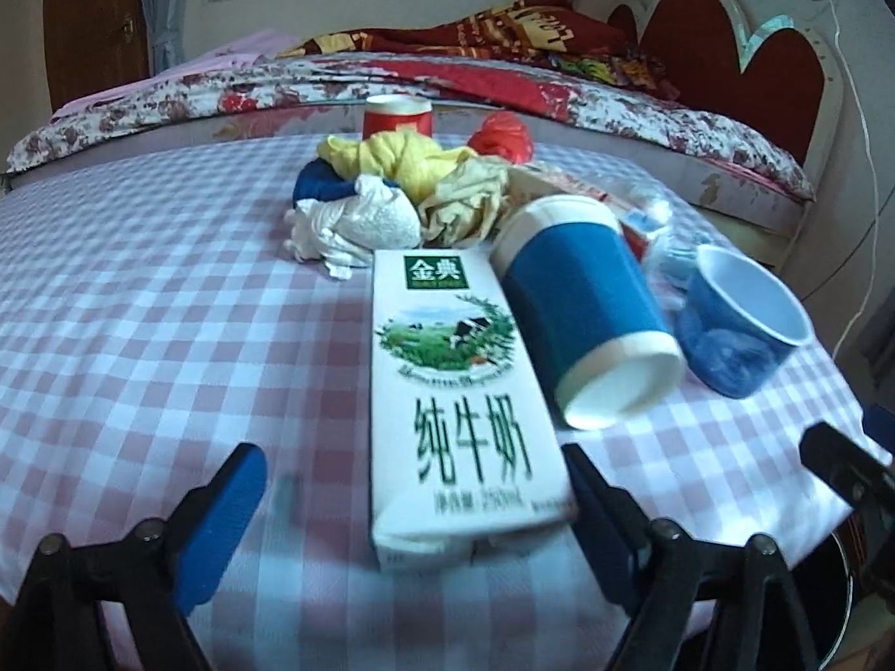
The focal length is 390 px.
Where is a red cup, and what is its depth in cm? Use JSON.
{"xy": [401, 111], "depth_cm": 26.7}
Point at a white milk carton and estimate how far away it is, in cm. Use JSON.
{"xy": [468, 464], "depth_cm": 9.5}
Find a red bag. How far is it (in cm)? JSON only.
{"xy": [504, 137], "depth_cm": 28.8}
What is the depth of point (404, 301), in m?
0.146
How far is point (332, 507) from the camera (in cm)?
12.4
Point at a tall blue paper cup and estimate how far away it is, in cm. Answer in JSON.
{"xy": [603, 351], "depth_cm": 11.7}
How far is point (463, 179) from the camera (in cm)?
19.9
